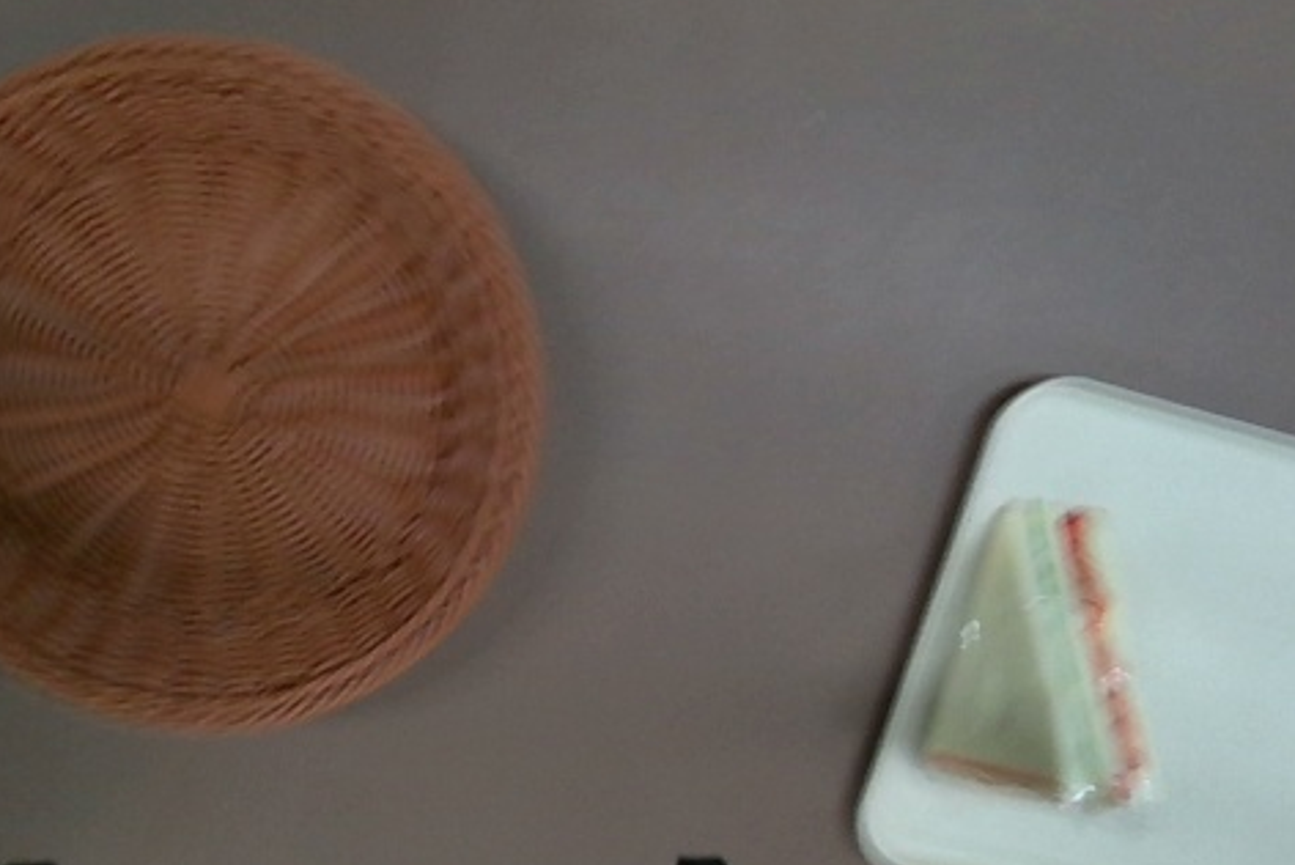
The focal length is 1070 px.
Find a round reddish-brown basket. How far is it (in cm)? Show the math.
Pixel: (187, 330)
Endpoints: (187, 39), (187, 726)
Size in the image = 726 - 39 = 687 px
True size ~ 28.7 cm
Depth = focal length * true size / size in the image = 1070 * 28.7 / 687 = 44.7 cm
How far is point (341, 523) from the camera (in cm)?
49.9
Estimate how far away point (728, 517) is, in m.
0.522
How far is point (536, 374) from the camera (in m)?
0.449
